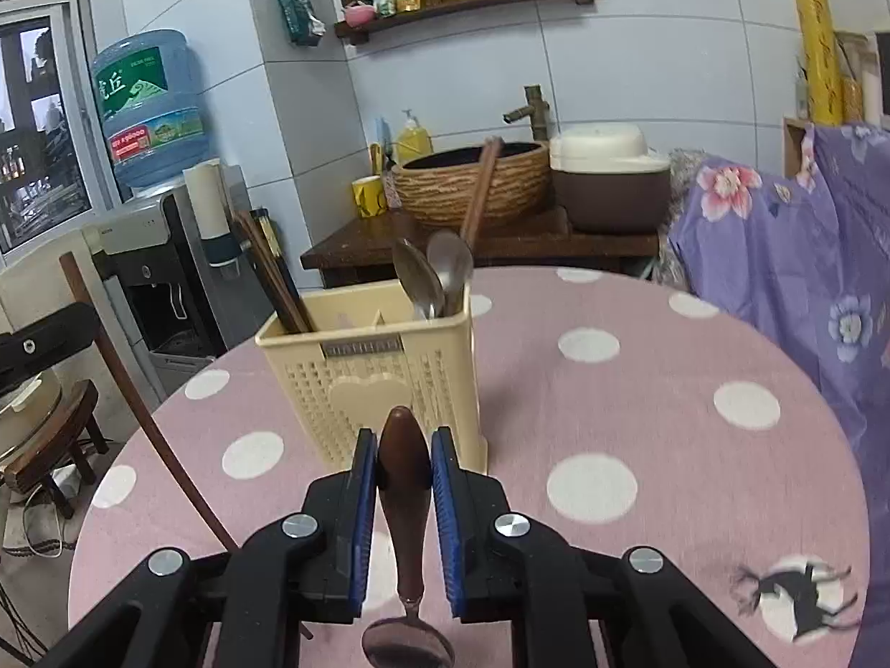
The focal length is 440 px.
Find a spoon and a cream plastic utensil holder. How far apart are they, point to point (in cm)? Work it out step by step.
Spoon: pixel (404, 648), depth: about 15.0 cm
Cream plastic utensil holder: pixel (373, 359), depth: about 27.5 cm
Gap in the image plane: about 11.7 cm
Depth gap = 27.5 - 15.0 = 12.5 cm
Straight-line distance = sqrt(gap in the image plane^2 + depth gap^2) = sqrt(11.7^2 + 12.5^2) = 17.1 cm
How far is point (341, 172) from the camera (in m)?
1.178
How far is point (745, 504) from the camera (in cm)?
23.3
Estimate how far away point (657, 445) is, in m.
0.313
